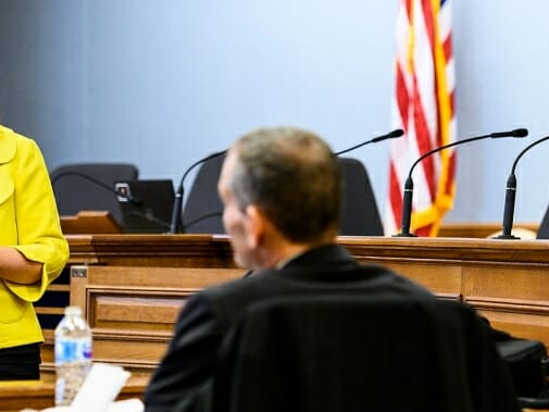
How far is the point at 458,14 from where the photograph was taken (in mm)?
15529

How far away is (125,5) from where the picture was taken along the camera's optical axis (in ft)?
62.2

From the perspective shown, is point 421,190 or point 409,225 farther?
point 421,190

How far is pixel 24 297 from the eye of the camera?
701cm

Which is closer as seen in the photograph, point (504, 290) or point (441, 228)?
point (504, 290)

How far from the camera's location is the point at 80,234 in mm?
10752

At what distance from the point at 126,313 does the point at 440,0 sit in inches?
222

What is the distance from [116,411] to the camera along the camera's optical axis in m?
5.64

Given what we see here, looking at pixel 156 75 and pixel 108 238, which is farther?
pixel 156 75

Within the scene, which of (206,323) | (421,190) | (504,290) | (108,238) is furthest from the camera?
(421,190)

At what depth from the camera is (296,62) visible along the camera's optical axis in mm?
17024

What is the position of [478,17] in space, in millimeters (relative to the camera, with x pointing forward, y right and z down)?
(15305, 963, -887)

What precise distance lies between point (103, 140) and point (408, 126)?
4.43m

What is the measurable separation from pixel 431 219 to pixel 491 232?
15.9 inches

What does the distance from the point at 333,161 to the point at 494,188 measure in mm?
10600

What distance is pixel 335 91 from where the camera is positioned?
16608 mm

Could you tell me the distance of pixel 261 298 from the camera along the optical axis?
14.3ft

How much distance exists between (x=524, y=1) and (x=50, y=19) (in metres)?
5.63

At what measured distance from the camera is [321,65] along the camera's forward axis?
16.8 m

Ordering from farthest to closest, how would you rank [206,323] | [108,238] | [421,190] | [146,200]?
[421,190] > [146,200] > [108,238] > [206,323]

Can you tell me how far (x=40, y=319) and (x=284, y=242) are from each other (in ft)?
20.5

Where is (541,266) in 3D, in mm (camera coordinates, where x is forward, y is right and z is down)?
(7987, 657, 150)

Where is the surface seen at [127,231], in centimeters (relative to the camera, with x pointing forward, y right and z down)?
(1148, -52, 9)
